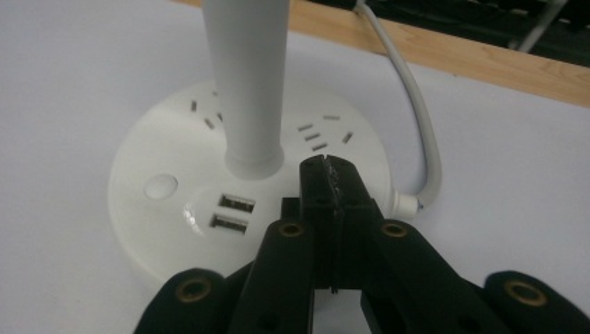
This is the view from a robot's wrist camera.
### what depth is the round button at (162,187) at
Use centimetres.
approx. 11.6 cm

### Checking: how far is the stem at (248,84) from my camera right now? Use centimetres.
approx. 8.8 cm

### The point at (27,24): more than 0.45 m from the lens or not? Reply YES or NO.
NO

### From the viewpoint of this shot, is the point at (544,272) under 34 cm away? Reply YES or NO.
YES

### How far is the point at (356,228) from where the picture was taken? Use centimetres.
approx. 7.6 cm

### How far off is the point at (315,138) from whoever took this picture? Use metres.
approx. 0.136 m

